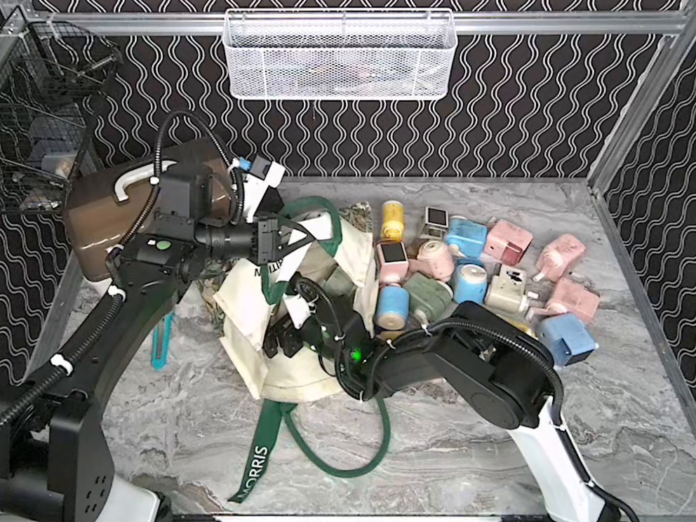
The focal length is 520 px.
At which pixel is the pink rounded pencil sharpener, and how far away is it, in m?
(557, 258), 1.005 m
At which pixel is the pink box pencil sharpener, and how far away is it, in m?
(506, 241), 1.055 m
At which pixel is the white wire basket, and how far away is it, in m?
(353, 50), 0.610 m
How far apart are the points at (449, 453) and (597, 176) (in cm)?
76.3
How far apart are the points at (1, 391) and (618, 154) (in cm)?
122.8
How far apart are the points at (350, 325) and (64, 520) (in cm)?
43.9
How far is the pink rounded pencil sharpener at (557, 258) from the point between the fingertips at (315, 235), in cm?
52.5
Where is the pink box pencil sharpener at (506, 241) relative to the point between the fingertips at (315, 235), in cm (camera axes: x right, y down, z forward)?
38.1, 1.1, 29.5
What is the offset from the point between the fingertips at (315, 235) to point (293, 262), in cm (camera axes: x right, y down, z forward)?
-3.1, 3.9, -1.1
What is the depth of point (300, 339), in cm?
87.0
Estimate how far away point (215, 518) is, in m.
0.789
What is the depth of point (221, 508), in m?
0.798
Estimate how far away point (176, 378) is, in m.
0.926
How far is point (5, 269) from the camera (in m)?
0.912
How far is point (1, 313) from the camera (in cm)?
90.3
